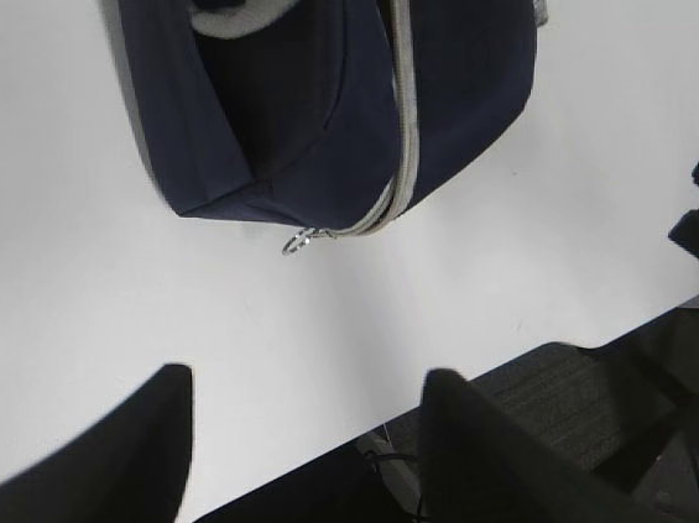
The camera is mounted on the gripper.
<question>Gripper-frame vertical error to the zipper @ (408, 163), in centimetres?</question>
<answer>2.2 cm up.</answer>
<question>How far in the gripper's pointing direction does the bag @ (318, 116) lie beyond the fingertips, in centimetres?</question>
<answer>13.9 cm.</answer>
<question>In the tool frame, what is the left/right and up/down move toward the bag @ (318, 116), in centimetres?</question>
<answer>0.3 cm right; 4.6 cm up.</answer>
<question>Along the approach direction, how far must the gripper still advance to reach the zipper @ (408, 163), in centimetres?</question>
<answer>17.5 cm.</answer>
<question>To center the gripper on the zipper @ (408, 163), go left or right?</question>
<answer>Right.</answer>
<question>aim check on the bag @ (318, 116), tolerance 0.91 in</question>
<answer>No.</answer>
